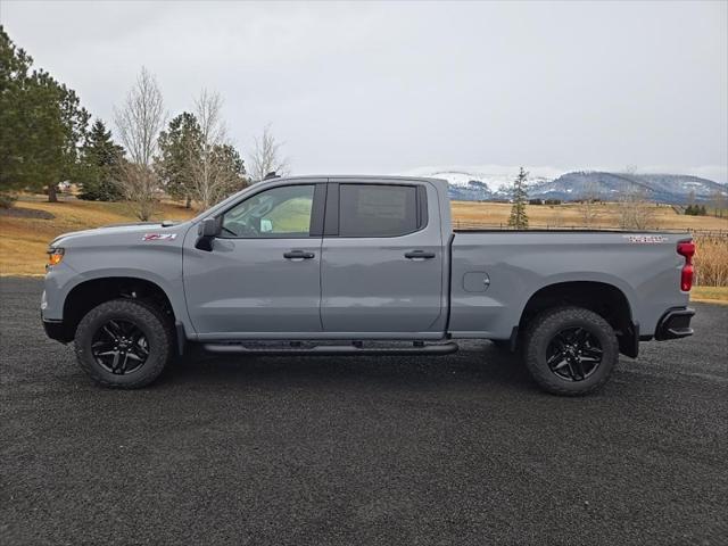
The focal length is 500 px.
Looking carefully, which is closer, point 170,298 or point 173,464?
point 173,464

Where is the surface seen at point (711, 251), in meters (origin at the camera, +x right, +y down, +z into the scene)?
(10.55, -0.64, 15.10)

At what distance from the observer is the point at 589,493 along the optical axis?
2936 millimetres

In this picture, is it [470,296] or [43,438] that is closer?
[43,438]

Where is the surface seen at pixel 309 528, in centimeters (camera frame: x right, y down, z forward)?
(-28, 131, 255)

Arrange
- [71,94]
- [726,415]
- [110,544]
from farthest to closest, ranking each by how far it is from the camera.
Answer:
[71,94], [726,415], [110,544]

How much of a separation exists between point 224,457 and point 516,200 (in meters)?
62.0

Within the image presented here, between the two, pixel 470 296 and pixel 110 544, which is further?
pixel 470 296

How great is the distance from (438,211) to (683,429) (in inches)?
102

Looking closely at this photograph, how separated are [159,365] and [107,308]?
0.68m

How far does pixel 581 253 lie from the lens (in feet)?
14.2

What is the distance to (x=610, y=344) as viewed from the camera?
4.33 metres

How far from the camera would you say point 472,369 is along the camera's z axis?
5324 millimetres

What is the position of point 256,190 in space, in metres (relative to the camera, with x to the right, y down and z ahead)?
(-0.97, -0.74, 4.48)

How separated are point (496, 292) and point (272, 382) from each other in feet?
7.42

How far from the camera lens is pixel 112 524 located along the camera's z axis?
2.56 m

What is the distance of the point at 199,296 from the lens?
4.36m

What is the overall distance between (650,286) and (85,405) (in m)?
4.91

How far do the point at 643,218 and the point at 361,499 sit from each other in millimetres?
57620

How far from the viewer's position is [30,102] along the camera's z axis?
21406 millimetres

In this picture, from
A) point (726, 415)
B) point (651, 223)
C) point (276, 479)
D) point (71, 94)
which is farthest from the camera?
point (651, 223)

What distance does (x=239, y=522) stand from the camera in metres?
2.60

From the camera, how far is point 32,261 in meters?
16.4
